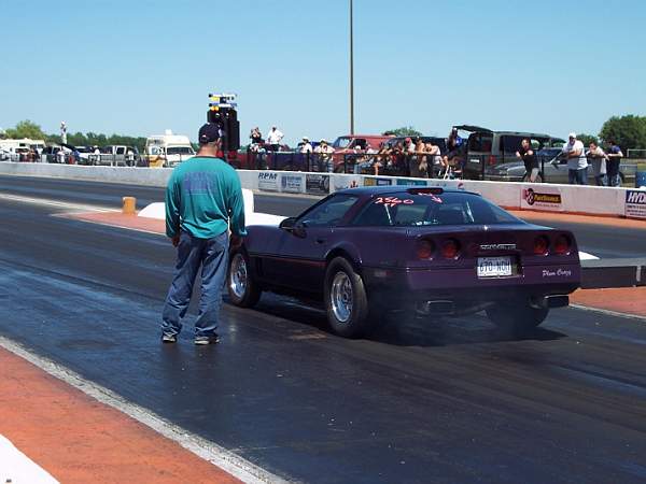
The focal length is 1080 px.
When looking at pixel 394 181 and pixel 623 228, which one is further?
pixel 394 181

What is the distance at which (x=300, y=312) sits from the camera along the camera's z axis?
10633mm

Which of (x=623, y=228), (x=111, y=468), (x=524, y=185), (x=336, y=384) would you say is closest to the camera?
(x=111, y=468)

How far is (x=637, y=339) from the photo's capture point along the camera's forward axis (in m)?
9.10

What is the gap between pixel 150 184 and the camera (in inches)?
1864

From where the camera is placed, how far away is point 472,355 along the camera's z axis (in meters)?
8.37

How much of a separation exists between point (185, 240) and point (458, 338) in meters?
2.45

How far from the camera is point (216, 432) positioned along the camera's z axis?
6.01m

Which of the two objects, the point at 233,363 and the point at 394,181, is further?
the point at 394,181

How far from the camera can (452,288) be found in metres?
8.47

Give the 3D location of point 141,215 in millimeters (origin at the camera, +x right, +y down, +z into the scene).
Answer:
(-4159, -605, 24766)

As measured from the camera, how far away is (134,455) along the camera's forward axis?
215 inches

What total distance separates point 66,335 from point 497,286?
366cm

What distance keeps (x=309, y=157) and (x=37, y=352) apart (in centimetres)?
2991

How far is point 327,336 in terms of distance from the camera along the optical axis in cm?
923

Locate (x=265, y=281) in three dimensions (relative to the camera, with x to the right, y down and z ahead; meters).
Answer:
(-0.55, 0.38, 10.38)

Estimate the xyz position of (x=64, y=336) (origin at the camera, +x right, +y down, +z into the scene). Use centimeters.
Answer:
(-219, 80, 916)

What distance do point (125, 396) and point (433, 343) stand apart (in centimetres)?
295

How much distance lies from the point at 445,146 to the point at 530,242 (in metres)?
27.1

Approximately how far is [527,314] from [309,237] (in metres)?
2.05

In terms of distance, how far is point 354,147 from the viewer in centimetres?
3988

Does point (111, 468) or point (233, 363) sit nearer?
point (111, 468)

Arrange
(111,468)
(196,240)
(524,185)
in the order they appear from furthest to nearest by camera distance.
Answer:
(524,185), (196,240), (111,468)
